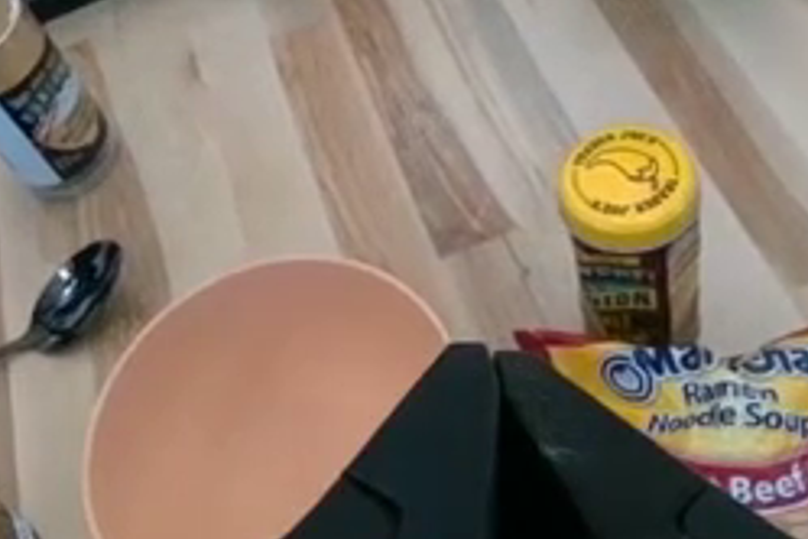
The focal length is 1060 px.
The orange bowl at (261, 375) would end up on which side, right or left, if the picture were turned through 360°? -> Left.
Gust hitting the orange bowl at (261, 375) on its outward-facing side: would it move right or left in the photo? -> Right.
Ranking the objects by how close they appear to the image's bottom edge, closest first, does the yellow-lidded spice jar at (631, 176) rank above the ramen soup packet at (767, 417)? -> No.
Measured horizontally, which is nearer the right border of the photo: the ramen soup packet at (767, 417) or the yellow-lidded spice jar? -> The ramen soup packet.
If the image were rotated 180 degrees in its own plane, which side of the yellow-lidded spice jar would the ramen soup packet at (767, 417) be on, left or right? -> Left.
